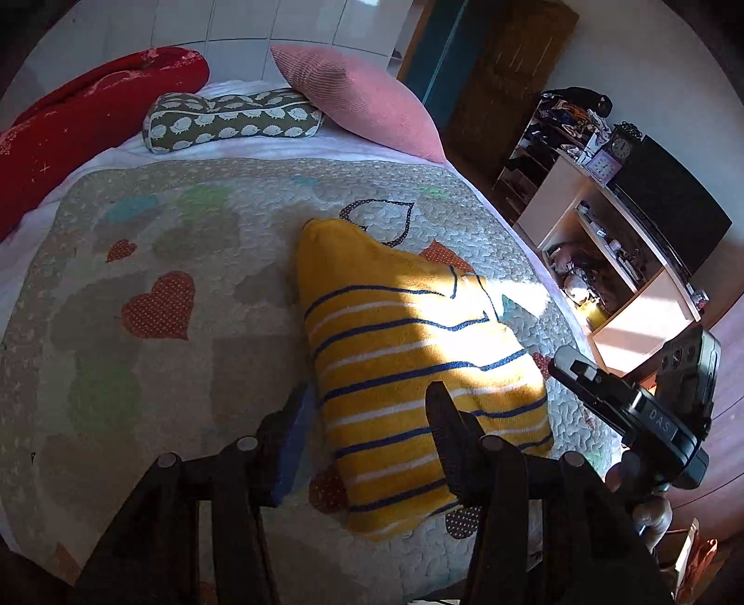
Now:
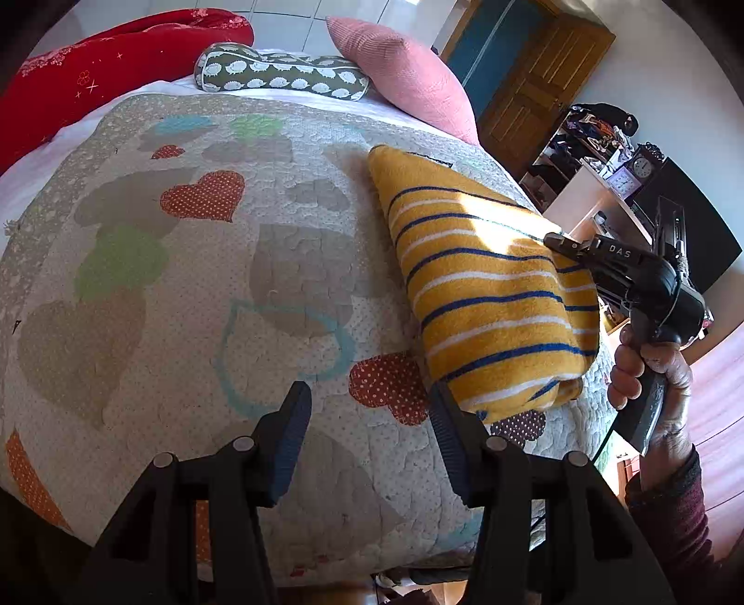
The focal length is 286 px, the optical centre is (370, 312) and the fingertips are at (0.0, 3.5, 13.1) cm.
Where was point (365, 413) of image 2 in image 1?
[325, 518]
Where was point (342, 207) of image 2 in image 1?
[290, 301]
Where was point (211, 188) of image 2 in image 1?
[164, 297]
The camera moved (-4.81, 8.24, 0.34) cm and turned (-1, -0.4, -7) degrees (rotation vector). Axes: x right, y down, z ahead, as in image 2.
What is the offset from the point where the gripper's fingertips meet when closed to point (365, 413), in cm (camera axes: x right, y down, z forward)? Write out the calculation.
In image 1: (325, 518)
Lens distortion: too large to triangulate
Depth: about 17.2 cm
Right of the camera: about -0.3 cm
Down from the camera: about 6.3 cm
Offset = (right, down, depth) - fingertips = (-0.3, 6.3, 17.2) - (0.0, 3.5, 13.1) = (-0.3, 2.8, 4.1) cm
Would closing now pinch that exact spot? no
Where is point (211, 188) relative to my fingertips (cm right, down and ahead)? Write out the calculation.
In image 1: (164, 297)
Lens distortion: too large to triangulate
Depth: about 24.4 cm
Right of the camera: about -16.5 cm
Down from the camera: about -12.9 cm
Offset = (right, down, depth) - fingertips = (-16.5, -12.9, 24.4) - (0.0, 3.5, 13.1) = (-16.5, -16.4, 11.3) cm
Would closing now pinch that exact spot? no
